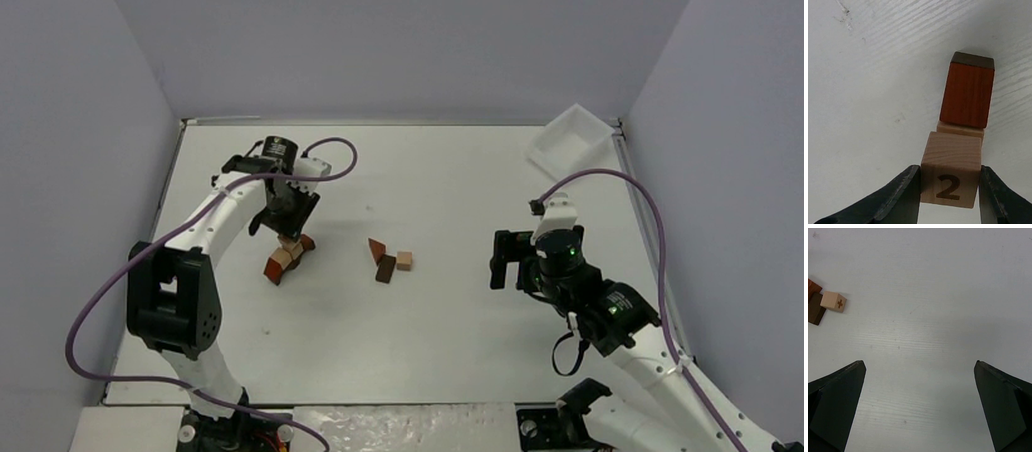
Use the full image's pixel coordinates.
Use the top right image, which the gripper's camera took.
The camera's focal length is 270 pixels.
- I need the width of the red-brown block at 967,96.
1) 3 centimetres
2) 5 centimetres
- 1
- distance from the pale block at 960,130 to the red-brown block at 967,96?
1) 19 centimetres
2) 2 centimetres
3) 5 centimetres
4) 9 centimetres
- 2
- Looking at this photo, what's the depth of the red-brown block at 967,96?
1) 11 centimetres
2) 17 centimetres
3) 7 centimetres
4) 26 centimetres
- 2
